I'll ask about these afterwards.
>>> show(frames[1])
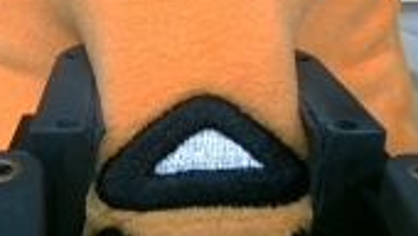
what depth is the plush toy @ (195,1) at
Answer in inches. The camera is separated from the plush toy @ (195,1) by 3.5 in.
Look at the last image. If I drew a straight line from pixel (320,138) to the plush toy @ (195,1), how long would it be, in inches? As the crow flies, pixel (320,138) to the plush toy @ (195,1) is 1.2 in.
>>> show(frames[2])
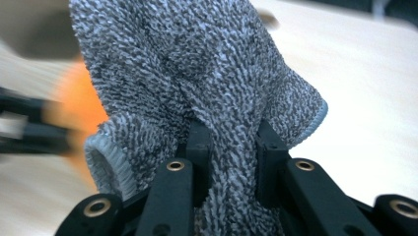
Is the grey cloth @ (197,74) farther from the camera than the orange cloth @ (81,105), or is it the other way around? Between the grey cloth @ (197,74) and the orange cloth @ (81,105), the one lying at greater depth is the orange cloth.
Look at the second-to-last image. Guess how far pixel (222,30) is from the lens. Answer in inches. The camera sees pixel (222,30) at a depth of 3.5 in.
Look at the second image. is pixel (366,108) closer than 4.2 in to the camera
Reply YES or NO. NO
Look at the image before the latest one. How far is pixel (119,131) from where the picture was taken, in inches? The z-distance from the camera to pixel (119,131) is 3.2 in.
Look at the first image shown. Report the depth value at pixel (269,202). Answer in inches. The camera is separated from pixel (269,202) by 3.3 in.
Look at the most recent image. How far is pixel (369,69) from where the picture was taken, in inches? The z-distance from the camera to pixel (369,69) is 11.8 in.
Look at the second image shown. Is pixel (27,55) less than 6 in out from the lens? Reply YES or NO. NO
